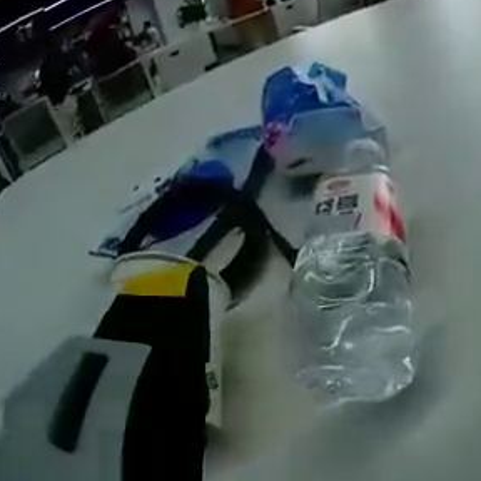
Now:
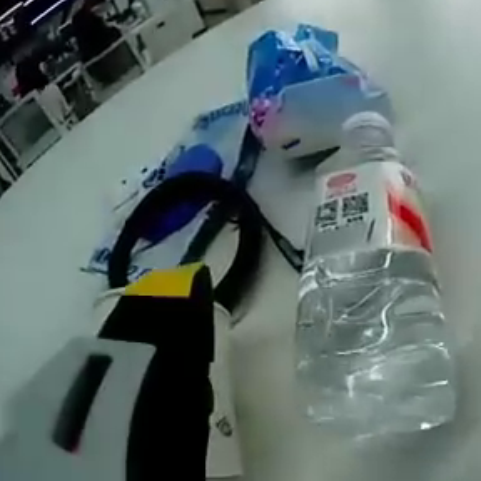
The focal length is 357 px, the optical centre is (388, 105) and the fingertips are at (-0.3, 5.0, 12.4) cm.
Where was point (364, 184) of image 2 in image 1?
[356, 188]
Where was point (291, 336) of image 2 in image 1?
[282, 317]
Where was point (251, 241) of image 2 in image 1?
[254, 240]
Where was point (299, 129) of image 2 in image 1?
[306, 150]
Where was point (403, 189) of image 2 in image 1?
[387, 195]
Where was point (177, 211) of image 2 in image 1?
[189, 212]
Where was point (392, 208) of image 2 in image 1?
[377, 207]
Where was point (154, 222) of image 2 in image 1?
[166, 221]
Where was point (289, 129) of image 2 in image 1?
[297, 150]
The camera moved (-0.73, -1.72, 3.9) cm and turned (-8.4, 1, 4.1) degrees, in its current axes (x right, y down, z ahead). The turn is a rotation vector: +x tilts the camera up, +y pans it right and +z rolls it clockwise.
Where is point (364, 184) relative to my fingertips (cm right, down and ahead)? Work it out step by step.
Match in image 1: (356, 188)
Lens distortion: small
Corrected for the turn = (356, 188) rotated by (8.4, -1, -4.1) degrees = (355, 137)
Shift in y = 137 − 184 = -47 px
Pixels from centre = 137 − 105 = 32 px
Depth = (focal length × move down − pixels from centre × move ahead) / shift = (357 × (-1.72) − 32 × 3.9) / (-47) = (-614.04 − 124.8) / (-47) = -738.84 / (-47) = 15.7 cm
Right of the camera = (x − centre x) × depth / focal length = (364 − 388) × 15.7 / 357 = -1.1 cm
Down from the camera = (y − centre y) × depth / focal length = (184 − 105) × 15.7 / 357 = 3.5 cm
From the fingertips = (right, down, depth) − fingertips = (-1.1, 3.5, 15.7) − (-0.3, 5.0, 12.4) = (-0.8, -1.5, 3.3) cm
Between the fingers? no
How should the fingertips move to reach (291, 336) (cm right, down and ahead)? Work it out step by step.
Match in image 1: (282, 317)
Lens distortion: large, but it mostly cancels out here
Corrected for the turn = (282, 317) rotated by (8.4, -1, -4.1) degrees = (296, 259)
Shift in y = 259 − 336 = -77 px
Pixels from centre = 259 − 105 = 154 px
Depth = (focal length × move down − pixels from centre × move ahead) / shift = (357 × (-1.72) − 154 × 3.9) / (-77) = (-614.04 − 600.6) / (-77) = -1214.64 / (-77) = 15.8 cm
Right of the camera ≈ -5.2 cm
Down from the camera ≈ 12.5 cm
From the fingertips = (right, down, depth) − fingertips = (-5.2, 12.5, 15.8) − (-0.3, 5.0, 12.4) = (-4.9, 7.5, 3.4) cm
Between the fingers? no
